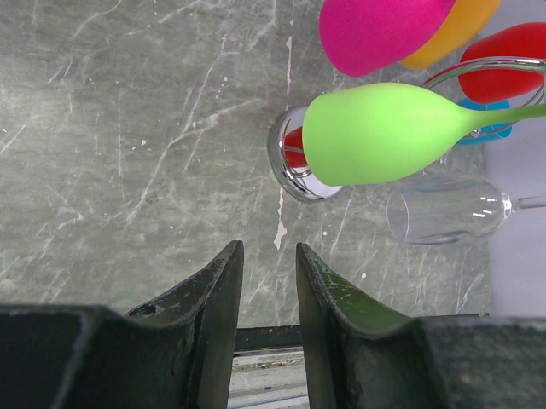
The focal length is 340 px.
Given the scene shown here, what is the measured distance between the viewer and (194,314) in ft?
0.239

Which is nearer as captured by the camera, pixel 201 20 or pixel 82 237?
pixel 82 237

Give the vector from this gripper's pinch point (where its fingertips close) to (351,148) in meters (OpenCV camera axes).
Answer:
(0.059, -0.063, 0.103)

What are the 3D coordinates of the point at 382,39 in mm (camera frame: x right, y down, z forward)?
(91, -137, 271)

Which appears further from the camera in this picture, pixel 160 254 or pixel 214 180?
pixel 214 180

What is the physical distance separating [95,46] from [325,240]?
0.386 metres

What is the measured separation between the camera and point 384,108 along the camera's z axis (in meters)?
0.232

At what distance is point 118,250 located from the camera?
0.353 meters

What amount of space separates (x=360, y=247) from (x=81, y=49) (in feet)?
1.521

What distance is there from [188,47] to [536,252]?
0.816 m

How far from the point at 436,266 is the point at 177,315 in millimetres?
688

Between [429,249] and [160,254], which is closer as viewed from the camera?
[160,254]

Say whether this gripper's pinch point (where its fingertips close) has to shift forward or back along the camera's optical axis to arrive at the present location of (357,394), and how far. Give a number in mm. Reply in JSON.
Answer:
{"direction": "back", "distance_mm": 96}

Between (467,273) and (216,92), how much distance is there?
2.123 feet

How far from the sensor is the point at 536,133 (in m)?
0.766

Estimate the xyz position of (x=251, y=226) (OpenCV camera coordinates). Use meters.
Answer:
(-0.028, 0.026, 0.443)

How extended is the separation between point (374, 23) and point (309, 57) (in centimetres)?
27.8

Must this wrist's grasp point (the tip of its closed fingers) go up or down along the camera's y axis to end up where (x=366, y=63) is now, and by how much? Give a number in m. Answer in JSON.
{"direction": "up", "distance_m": 0.150}

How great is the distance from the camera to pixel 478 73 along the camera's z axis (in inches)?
14.42

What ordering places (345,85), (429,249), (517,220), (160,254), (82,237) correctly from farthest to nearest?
(517,220) > (429,249) > (345,85) > (160,254) > (82,237)

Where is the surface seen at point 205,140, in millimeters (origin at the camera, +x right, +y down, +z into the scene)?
(-84, -84, 418)

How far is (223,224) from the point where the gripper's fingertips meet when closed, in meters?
0.279

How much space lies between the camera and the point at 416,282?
62.0cm

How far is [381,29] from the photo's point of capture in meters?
0.264

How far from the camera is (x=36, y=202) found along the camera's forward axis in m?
0.318

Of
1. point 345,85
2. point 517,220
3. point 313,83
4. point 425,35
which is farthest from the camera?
point 517,220

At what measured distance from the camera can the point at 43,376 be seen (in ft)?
0.098
